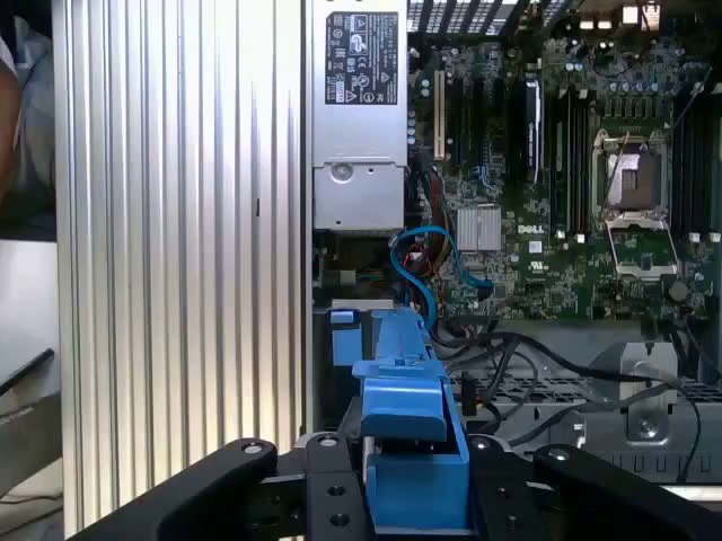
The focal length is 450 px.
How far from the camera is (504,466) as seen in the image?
103mm

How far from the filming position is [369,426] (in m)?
0.104

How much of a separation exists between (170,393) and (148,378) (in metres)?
0.031

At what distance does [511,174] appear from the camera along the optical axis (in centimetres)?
44.7

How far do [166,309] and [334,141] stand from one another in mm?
288

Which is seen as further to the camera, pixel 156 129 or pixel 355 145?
pixel 156 129

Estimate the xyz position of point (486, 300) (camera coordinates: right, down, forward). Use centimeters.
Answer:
(12.9, 2.4, 45.6)

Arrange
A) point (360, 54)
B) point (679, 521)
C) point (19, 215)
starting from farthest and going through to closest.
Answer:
point (19, 215)
point (360, 54)
point (679, 521)

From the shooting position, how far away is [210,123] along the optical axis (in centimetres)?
47.4

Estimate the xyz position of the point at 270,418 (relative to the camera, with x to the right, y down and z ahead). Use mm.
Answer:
(-97, 154, 484)

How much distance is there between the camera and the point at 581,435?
32.1 centimetres

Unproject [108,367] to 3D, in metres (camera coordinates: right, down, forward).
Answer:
(-0.273, 0.100, 0.482)

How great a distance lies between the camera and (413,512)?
0.099 metres

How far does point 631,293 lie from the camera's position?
0.455 m

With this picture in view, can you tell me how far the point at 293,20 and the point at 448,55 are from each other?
16.9cm

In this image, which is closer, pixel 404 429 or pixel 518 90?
pixel 404 429

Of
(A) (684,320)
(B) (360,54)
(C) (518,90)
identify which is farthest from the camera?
(A) (684,320)

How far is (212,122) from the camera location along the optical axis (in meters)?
0.474

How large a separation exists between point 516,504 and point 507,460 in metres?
0.020

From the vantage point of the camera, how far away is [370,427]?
104mm

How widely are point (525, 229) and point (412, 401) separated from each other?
38.7cm

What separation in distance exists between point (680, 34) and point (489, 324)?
1.142 ft

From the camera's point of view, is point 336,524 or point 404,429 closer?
point 336,524
